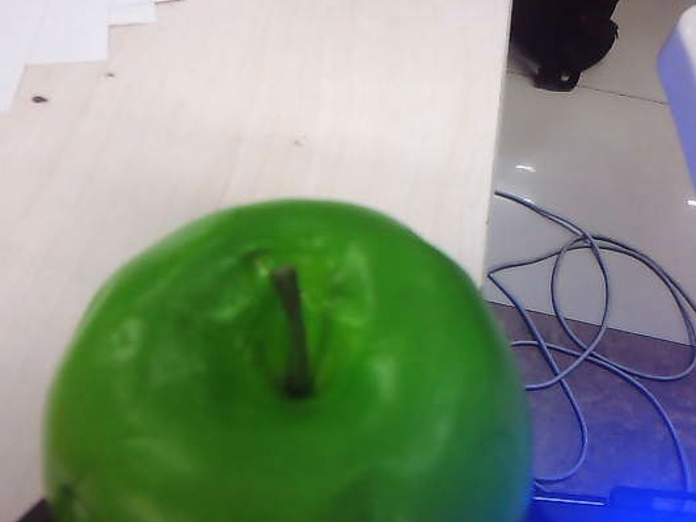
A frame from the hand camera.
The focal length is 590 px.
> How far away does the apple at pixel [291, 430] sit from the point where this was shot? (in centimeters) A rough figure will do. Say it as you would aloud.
eight centimetres
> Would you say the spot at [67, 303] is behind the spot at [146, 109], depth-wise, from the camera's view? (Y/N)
N
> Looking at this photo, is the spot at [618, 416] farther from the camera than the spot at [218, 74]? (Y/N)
Y
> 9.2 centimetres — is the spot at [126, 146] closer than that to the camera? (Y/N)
N
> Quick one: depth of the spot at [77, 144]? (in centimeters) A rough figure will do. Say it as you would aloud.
eighteen centimetres
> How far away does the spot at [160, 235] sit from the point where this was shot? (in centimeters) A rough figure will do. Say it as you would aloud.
seventeen centimetres
